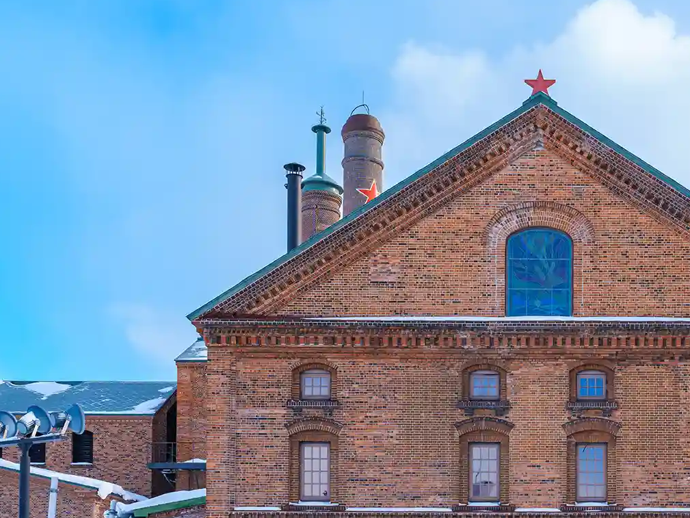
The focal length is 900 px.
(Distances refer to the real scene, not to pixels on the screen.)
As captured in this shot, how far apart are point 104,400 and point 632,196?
2432 centimetres

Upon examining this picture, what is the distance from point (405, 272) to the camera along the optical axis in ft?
67.5

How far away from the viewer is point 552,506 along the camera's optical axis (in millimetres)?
19549

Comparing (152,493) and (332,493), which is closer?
(332,493)

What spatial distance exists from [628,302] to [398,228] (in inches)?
216

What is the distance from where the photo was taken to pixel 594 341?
1979 cm

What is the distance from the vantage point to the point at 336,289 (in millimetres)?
20668

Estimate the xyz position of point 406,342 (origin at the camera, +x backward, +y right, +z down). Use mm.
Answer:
(-20293, 1390, 1881)

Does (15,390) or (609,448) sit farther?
(15,390)

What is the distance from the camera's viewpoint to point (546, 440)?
1977 centimetres

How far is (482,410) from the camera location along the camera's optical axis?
19.9m

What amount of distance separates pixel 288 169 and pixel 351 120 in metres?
7.57

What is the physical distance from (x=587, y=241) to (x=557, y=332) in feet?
7.31

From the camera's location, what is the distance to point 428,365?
20.3 meters

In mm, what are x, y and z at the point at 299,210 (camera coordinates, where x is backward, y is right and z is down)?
(-32084, -1561, -1703)

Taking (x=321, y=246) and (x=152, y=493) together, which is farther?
(x=152, y=493)

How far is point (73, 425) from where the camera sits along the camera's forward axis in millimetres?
18430

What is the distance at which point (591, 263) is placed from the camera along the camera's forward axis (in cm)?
2015

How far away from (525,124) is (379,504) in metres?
9.26

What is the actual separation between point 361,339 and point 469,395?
2.75 m

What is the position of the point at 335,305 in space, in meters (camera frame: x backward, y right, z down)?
(-20.63, -0.21, 1.06)
